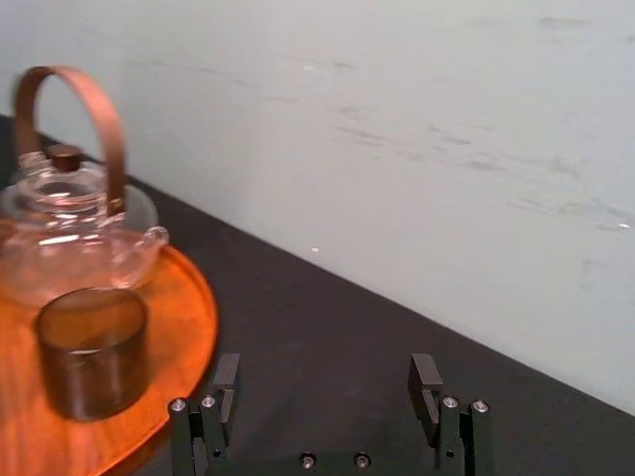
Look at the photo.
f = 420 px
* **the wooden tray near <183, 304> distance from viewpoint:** 38.4 centimeters.
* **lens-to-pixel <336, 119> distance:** 42.9 centimeters.
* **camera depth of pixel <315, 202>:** 47.6 centimeters.
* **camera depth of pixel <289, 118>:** 45.8 centimeters.
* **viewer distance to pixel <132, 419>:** 27.1 centimeters.
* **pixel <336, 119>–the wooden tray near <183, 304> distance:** 23.5 centimeters.
